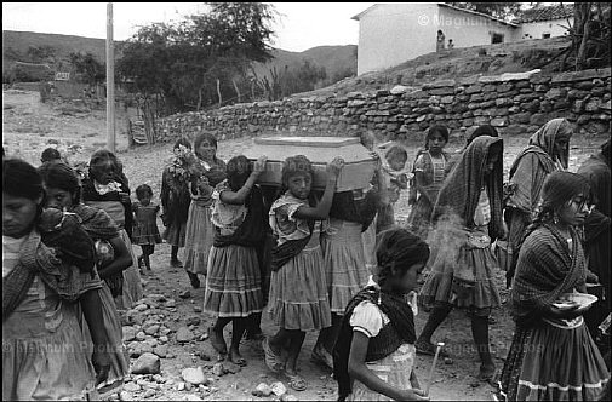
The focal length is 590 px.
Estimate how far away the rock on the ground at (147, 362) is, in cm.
385.9
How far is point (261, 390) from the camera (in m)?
3.617
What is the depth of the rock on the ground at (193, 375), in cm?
378.4
